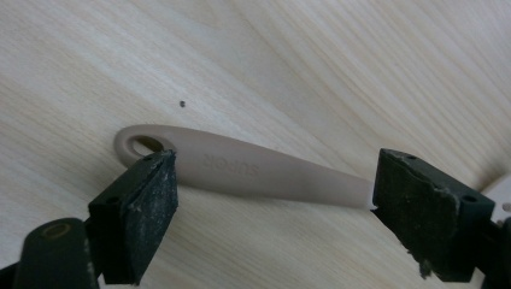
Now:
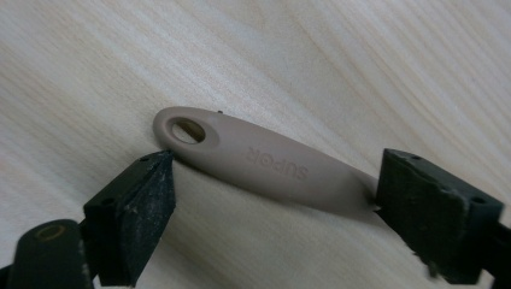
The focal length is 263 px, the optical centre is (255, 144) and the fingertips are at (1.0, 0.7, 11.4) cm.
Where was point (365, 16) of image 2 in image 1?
[304, 12]
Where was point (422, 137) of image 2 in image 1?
[359, 115]
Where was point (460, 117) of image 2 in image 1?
[389, 96]
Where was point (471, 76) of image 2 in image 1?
[395, 61]
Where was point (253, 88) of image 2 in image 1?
[210, 79]
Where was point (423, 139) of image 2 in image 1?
[360, 116]
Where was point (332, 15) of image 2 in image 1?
[275, 11]
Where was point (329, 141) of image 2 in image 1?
[281, 122]
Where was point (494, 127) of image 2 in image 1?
[415, 102]
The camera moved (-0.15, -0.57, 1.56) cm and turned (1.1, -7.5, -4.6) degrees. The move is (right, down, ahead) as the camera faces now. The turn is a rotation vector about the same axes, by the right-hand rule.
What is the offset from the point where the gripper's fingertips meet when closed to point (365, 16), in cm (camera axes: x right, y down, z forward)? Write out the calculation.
Match in image 1: (304, 12)
Lens distortion: small, but the shift is too small to rely on once the turn is undone
Depth ≈ 12.4 cm
Right of the camera = (x − centre x) × depth / focal length = (365 − 255) × 12.4 / 263 = 5.2 cm
Down from the camera = (y − centre y) × depth / focal length = (16 − 144) × 12.4 / 263 = -6.0 cm
From the fingertips = (right, down, depth) − fingertips = (5.2, -6.0, 12.4) − (1.0, 0.7, 11.4) = (4.2, -6.7, 1.0) cm
Between the fingers? no
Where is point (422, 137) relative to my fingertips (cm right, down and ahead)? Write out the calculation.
Match in image 1: (359, 115)
Lens distortion: small
With the camera's turn undone = (359, 115) rotated by (-1.1, 7.5, 4.6) degrees = (403, 129)
Disparity in x = 403 − 422 = -19 px
Pixels from centre = 403 − 255 = 148 px
Depth = (focal length × move right − pixels from centre × move ahead) / disparity = (263 × (-0.15) − 148 × 1.56) / (-19) = (-39.45 − 230.88) / (-19) = -270.33 / (-19) = 14.2 cm
Right of the camera = (x − centre x) × depth / focal length = (422 − 255) × 14.2 / 263 = 9.0 cm
Down from the camera = (y − centre y) × depth / focal length = (137 − 144) × 14.2 / 263 = -0.4 cm
From the fingertips = (right, down, depth) − fingertips = (9.0, -0.4, 14.2) − (1.0, 0.7, 11.4) = (8.0, -1.1, 2.8) cm
Between the fingers? no
